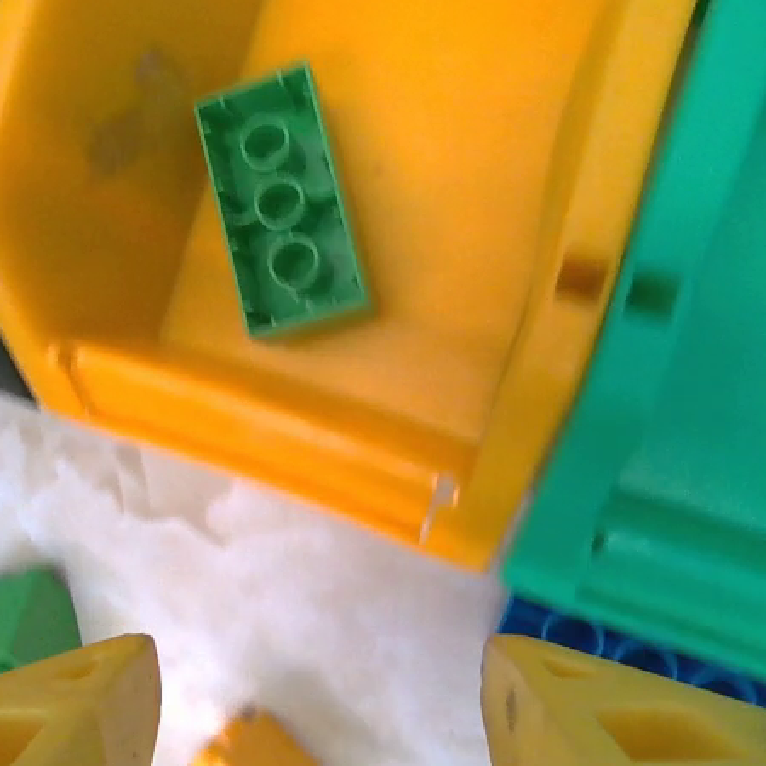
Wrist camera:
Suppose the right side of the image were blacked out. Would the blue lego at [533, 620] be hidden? Yes
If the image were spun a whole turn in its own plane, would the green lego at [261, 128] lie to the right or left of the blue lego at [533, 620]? Left
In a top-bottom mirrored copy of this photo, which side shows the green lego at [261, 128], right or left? Left
